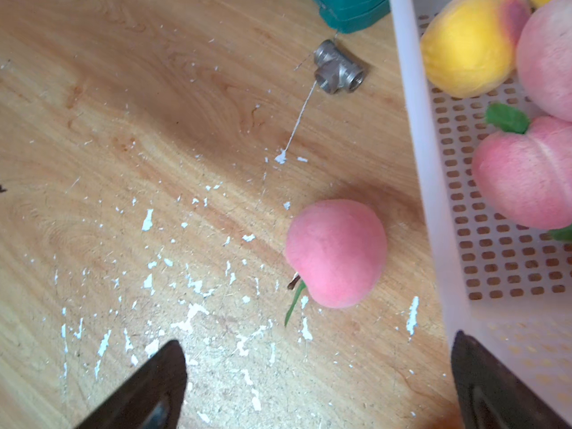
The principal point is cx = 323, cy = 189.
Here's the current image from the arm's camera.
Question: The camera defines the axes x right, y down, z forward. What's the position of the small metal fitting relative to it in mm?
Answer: 17, -98, 283

